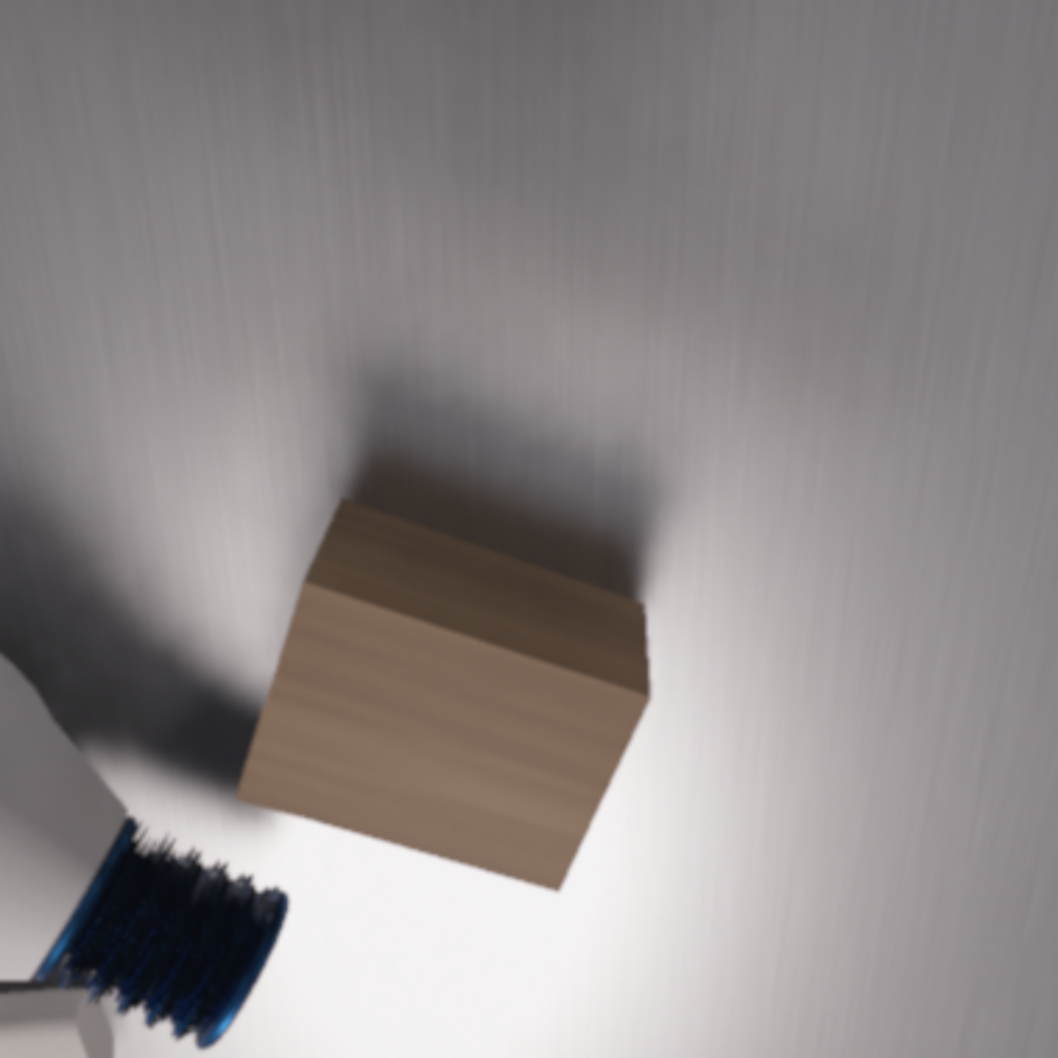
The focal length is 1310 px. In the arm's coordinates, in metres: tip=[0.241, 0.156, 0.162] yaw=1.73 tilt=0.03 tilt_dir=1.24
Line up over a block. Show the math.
Block: at (450, 699)
Going straight down, the gripper lands at: (564, 566)
Error right in the picture ~ -0.014 m
Error up in the picture ~ -0.006 m
Picture right, in the arm's axes = (cos(yaw), sin(yaw)) = (cos(1.73), sin(1.73)) = (-0.159, 0.987)
Picture up, in the arm's axes = (-sin(yaw), cos(yaw)) = (-0.987, -0.159)
Move = error right * picture right + error up * picture up = -0.014 * (-0.159, 0.987) + (-0.006) * (-0.987, -0.159) = (0.008, -0.013) m
Target = tip + move = (0.241, 0.156) + (0.008, -0.013) = (0.249, 0.143) m
Length of the move = sqrt(0.008**2 + (-0.013)**2) = 0.015 m
Already lined up (within 0.02 m)? 0.015 < 0.02, so yes
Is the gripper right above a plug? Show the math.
Plug: at (12, 1042)
Going straight down, the gripper lands at: (564, 566)
Error right in the picture ~ -0.093 m
Error up in the picture ~ -0.080 m
Picture right, in the arm's axes = (cos(yaw), sin(yaw)) = (cos(1.73), sin(1.73)) = (-0.159, 0.987)
Picture up, in the arm's axes = (-sin(yaw), cos(yaw)) = (-0.987, -0.159)
Move = error right * picture right + error up * picture up = -0.093 * (-0.159, 0.987) + (-0.080) * (-0.987, -0.159) = (0.094, -0.079) m
Target = tip + move = (0.241, 0.156) + (0.094, -0.079) = (0.335, 0.077) m
Length of the move = sqrt(0.094**2 + (-0.079)**2) = 0.123 m
Lined up (within 0.02 m)? 0.123 >= 0.02, so no
